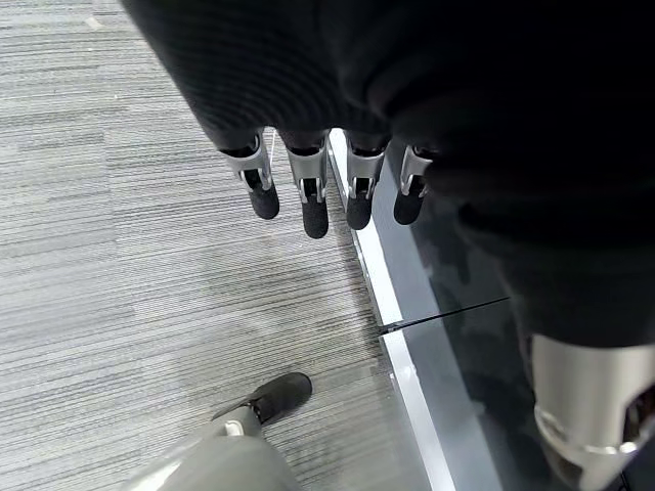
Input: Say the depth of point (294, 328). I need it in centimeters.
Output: Around 58.6 centimeters
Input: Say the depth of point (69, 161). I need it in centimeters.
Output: Around 57.2 centimeters
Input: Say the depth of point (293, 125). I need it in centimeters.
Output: Around 7.6 centimeters
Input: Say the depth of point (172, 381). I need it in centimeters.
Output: Around 53.2 centimeters
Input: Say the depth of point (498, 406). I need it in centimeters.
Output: Around 46.5 centimeters
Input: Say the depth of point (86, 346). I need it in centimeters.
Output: Around 52.2 centimeters
